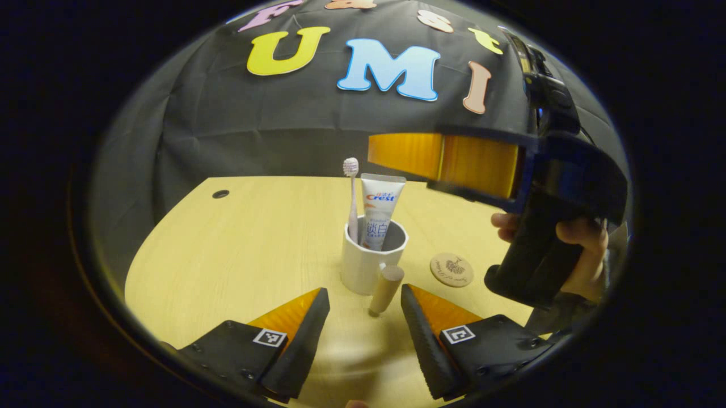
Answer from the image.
Operator: the surface at <485, 113> further from lens than the surface at <502, 221>
Robot: Yes.
Operator: Which lies at the greater depth: the surface at <421, 217> or the surface at <265, 175>?
Robot: The surface at <265, 175>.
Operator: In three-dimensional space, how far apart are the surface at <372, 273> and the surface at <332, 197>, in centimeters? Roughly is fine.
Robot: 36 centimeters.
Operator: Say the depth of the surface at <332, 197>. In centimeters, please. Roughly is fine.
Robot: 55 centimeters.
